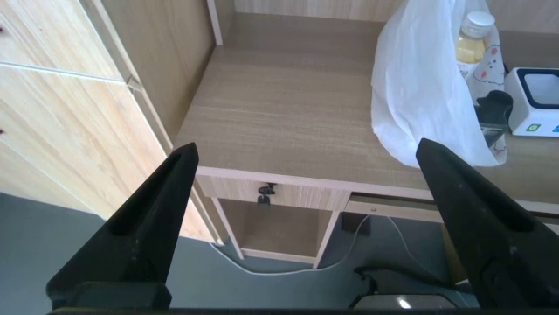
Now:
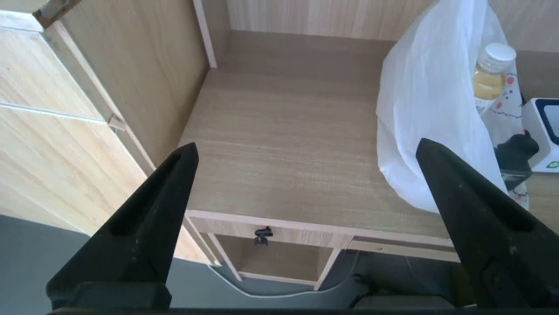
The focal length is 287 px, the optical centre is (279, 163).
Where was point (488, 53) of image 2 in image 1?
[470, 20]
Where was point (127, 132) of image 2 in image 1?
[143, 95]
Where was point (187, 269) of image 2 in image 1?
[190, 249]
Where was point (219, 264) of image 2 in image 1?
[222, 243]
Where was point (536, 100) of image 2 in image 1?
[518, 69]
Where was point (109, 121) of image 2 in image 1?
[128, 81]
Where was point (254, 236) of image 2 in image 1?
[257, 197]
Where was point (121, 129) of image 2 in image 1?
[138, 90]
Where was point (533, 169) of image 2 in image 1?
[514, 132]
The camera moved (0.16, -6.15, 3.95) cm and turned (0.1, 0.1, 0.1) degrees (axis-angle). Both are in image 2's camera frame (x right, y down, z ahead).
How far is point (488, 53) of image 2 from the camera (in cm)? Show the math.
In image 1: (470, 20)
Lens distortion: small
Corrected for the turn = (470, 20) rotated by (-0.1, -0.1, -0.1) degrees = (469, 20)
Parallax in y = 20 - 53 = -33 px
Pixels from centre = 20 - 163 = -143 px
Depth = (focal length × move down - pixels from centre × move ahead) / parallax = (287 × (-6.15) - (-143) × 3.95) / (-33) = (-1765.05 - (-564.85)) / (-33) = -1200.2 / (-33) = 36.4 cm
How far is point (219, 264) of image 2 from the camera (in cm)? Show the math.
In image 1: (222, 243)
Lens distortion: small
Corrected for the turn = (222, 243) rotated by (-0.1, -0.1, -0.1) degrees = (222, 244)
Parallax in y = 244 - 264 = -20 px
Pixels from centre = 244 - 163 = 81 px
Depth = (focal length × move down - pixels from centre × move ahead) / parallax = (287 × (-6.15) - 81 × 3.95) / (-20) = (-1765.05 - 319.95) / (-20) = -2085 / (-20) = 104.2 cm
